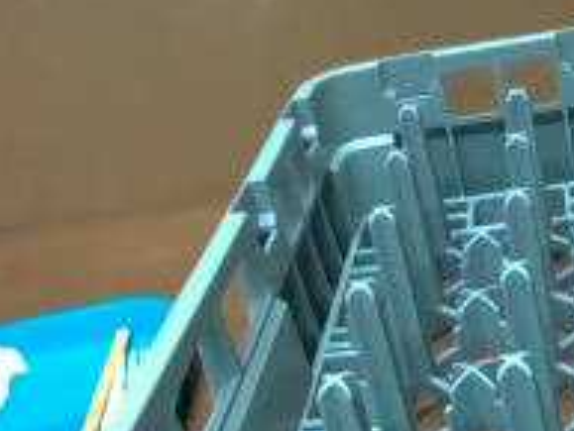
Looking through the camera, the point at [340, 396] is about 283 mm away.
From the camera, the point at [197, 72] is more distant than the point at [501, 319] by 229 mm.
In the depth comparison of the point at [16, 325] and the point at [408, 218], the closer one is the point at [408, 218].
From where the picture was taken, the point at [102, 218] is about 697 mm away.
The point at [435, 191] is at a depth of 488 mm.
